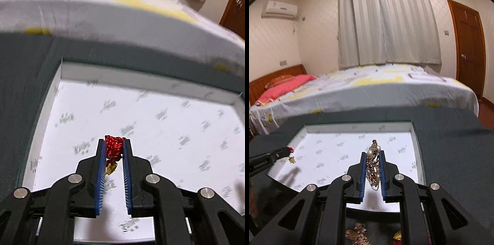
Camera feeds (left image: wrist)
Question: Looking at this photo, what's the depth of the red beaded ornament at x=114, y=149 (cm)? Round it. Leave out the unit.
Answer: 13

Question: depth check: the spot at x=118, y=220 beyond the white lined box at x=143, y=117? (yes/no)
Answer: no

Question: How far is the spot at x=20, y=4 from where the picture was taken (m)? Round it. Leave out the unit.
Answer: 0.33

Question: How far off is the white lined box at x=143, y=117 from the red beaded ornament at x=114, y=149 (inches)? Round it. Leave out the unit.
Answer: 4

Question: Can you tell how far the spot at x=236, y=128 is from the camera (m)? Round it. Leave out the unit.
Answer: 0.26

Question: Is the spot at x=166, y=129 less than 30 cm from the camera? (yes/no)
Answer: yes

